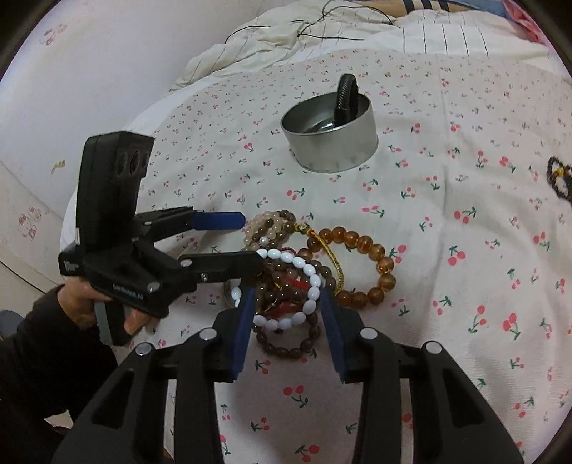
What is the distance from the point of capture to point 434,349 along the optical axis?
0.062 meters

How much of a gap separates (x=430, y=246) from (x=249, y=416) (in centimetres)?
17.0

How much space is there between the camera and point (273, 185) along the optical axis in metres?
0.232

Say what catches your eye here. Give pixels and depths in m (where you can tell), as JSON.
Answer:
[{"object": "round tin", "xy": [331, 139], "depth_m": 0.181}, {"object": "white bead bracelet", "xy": [304, 286]}, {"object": "gold cord", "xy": [333, 257]}, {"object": "amber bead bracelet", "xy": [361, 268]}, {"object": "bed", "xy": [465, 357]}, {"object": "black braided band", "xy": [345, 96]}]

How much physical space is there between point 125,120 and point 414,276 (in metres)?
0.898

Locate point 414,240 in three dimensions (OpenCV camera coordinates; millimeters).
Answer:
(90, 0, 138)

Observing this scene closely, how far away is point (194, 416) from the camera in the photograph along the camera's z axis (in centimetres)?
4.0

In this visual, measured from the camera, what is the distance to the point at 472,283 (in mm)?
100

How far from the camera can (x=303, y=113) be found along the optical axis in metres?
0.235

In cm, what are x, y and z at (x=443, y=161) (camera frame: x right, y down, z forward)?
(14.0, -7.0, 15.1)

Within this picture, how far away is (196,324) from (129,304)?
87 mm

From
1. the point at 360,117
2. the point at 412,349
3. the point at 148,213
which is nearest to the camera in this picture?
the point at 412,349

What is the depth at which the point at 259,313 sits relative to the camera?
16.1 cm

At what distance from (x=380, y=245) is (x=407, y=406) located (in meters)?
0.109

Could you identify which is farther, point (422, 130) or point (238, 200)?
point (238, 200)

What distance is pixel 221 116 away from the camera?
0.435m

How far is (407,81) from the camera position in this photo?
24.1 cm

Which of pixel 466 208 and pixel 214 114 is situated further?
pixel 214 114
